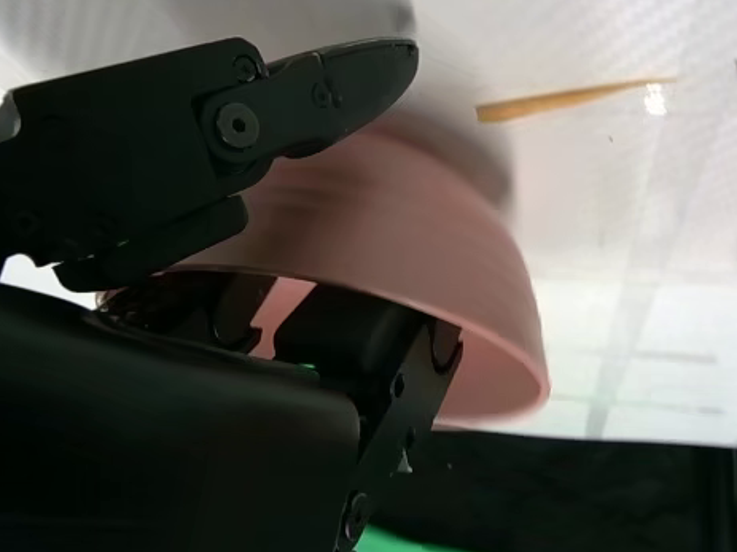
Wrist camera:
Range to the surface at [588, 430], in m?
The z-distance from the camera to the surface at [588, 430] is 0.449 metres.
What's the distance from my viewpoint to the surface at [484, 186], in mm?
The surface at [484, 186] sits 186 millimetres from the camera.
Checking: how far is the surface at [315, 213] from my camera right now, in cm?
The surface at [315, 213] has a depth from the camera of 11.6 centimetres.
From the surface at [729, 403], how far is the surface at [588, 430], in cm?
The straight-line distance between the surface at [729, 403] and the surface at [588, 430] is 12.4 centimetres.
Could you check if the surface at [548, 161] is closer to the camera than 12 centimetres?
No.
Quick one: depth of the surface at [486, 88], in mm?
The depth of the surface at [486, 88] is 147 millimetres.
